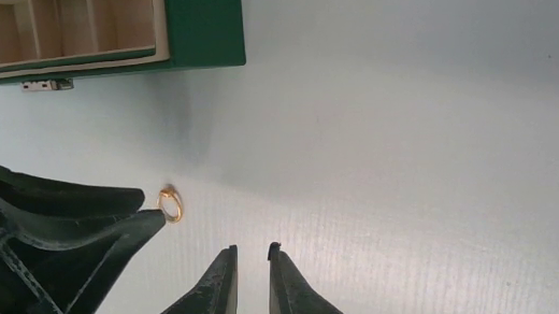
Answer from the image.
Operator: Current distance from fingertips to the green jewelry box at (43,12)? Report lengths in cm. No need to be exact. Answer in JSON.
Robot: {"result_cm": 21}
